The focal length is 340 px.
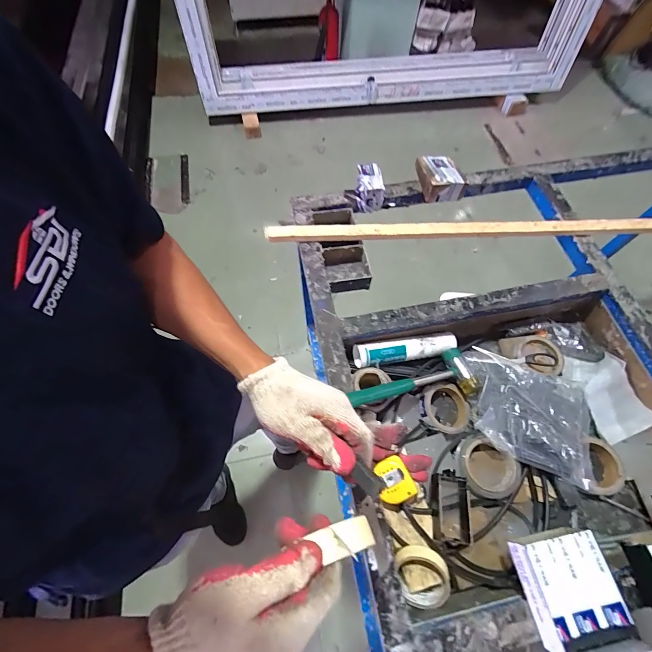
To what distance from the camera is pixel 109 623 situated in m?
0.273

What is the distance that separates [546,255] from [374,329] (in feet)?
4.509

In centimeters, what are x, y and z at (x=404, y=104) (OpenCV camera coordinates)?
(51.2, -144.1, 219.9)

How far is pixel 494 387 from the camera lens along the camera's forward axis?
0.672 meters

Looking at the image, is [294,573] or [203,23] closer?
[294,573]

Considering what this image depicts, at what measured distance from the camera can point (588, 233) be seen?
0.776 m

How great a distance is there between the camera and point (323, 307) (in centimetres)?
67.7

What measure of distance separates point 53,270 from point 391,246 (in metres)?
1.684

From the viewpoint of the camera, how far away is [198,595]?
24.6 cm

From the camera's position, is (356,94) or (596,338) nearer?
(596,338)

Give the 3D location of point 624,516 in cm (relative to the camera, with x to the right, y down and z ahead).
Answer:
(54.9, 35.1, 61.9)

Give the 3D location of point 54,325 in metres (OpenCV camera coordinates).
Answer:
(-0.176, 0.000, 0.220)

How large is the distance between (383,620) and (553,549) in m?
0.252

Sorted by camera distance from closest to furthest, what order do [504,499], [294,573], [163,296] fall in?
[294,573] < [163,296] < [504,499]

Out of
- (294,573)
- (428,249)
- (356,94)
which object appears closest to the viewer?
(294,573)

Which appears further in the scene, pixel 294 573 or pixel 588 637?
pixel 588 637

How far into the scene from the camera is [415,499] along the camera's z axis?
591mm

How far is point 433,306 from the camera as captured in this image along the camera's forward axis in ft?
2.236

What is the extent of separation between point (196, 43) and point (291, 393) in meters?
2.376

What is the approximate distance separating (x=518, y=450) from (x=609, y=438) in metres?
0.212

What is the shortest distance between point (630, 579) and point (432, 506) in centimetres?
28.1

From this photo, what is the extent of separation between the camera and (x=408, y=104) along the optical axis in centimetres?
219.8

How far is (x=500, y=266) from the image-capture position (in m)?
1.687
